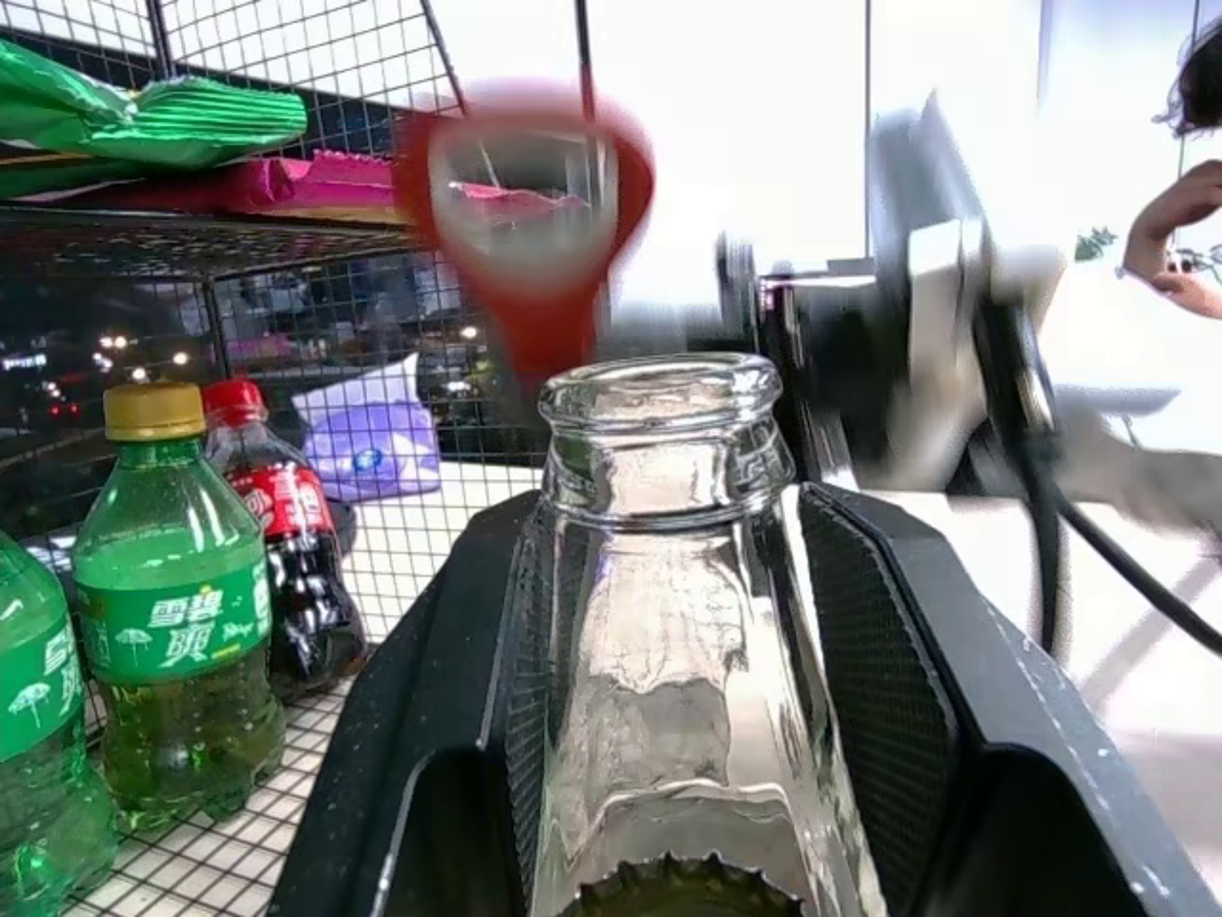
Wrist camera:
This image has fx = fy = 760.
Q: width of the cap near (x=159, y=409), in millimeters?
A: I'd estimate 19 mm.
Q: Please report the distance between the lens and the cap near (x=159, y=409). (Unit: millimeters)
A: Around 255 mm.
